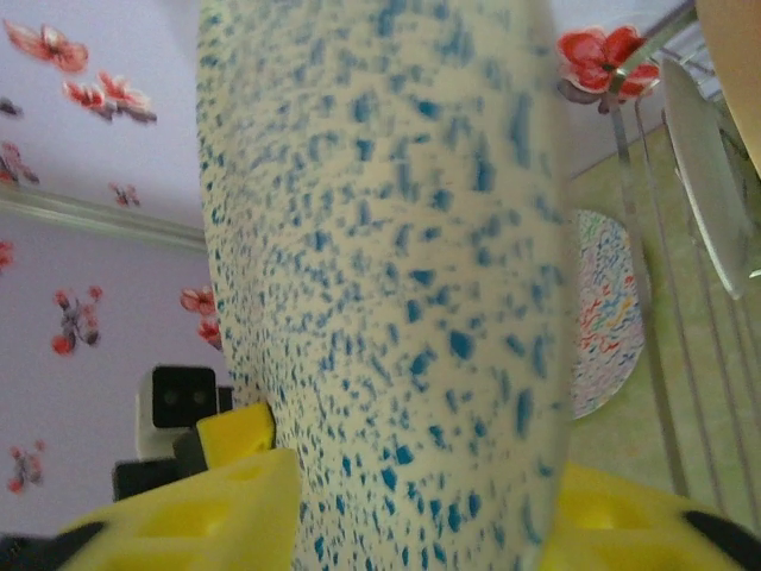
If the gripper is at the image centre, which way, left or right, must it move in the image to get away from the speckled plate near (611, 333)? -> left
Would turning the camera to the left make the dish rack near (725, 386) drift toward the edge of the frame? -> yes
